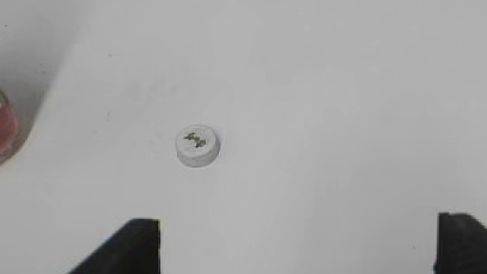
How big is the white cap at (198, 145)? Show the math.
Real size: about 3.0 cm
Edge pixels: (176, 145), (219, 145)
Size in the image = 219 - 176 = 43 px
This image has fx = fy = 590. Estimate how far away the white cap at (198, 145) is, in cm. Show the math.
Distance = focal length * real size / size in the image = 590 * 3.0 / 43 = 41.2 cm
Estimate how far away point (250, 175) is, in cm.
41.5
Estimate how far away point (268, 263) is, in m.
0.375
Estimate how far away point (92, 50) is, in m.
0.487
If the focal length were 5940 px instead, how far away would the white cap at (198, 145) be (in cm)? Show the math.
Distance = focal length * real size / size in the image = 5940 * 3.0 / 43 = 414.4 cm
